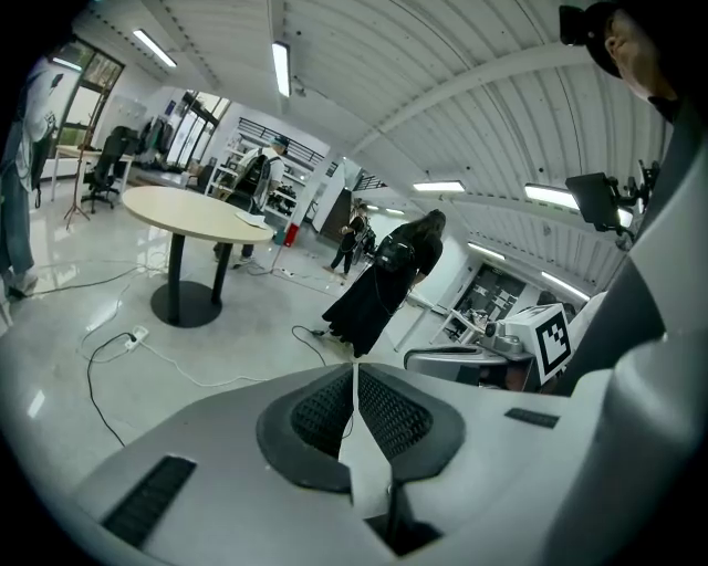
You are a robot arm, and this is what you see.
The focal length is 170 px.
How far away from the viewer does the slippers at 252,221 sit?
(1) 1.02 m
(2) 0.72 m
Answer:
(1)
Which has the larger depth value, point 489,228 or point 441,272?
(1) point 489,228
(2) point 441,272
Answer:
(2)
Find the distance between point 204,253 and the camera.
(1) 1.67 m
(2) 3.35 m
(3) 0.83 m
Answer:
(1)
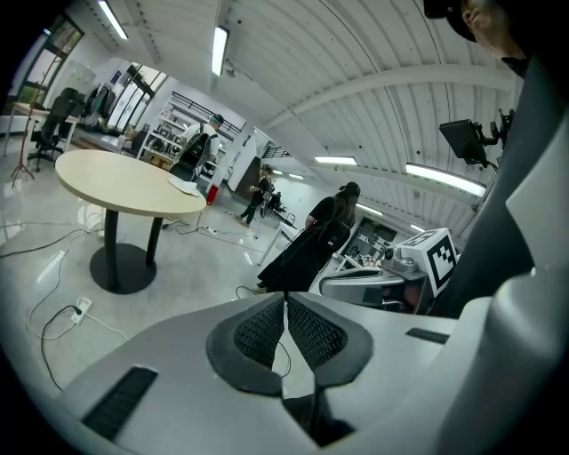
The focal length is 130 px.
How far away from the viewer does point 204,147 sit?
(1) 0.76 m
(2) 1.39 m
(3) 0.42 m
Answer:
(2)
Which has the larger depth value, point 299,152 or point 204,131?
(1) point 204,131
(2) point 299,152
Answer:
(2)
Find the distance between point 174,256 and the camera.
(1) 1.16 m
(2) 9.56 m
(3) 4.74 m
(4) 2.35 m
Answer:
(1)
